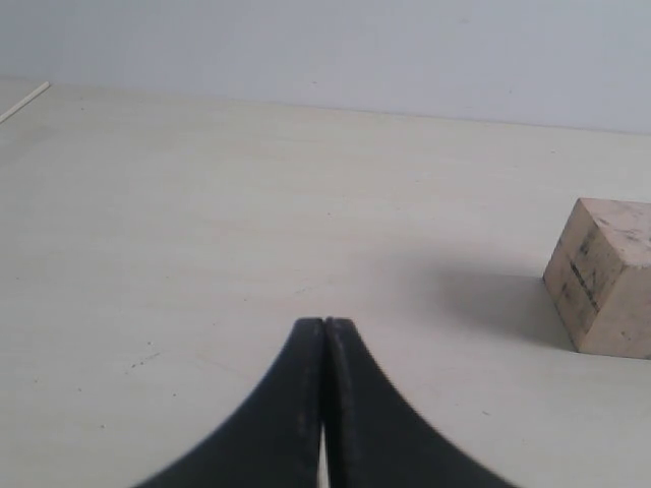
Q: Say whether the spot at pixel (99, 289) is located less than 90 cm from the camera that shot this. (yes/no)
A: yes
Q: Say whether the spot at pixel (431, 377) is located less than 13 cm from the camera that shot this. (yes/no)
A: no
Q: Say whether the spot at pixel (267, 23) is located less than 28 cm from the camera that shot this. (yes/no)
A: no
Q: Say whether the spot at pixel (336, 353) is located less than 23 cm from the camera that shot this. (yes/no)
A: yes
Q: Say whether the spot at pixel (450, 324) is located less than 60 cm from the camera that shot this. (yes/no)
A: yes
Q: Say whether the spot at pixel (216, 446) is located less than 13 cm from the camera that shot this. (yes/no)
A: yes
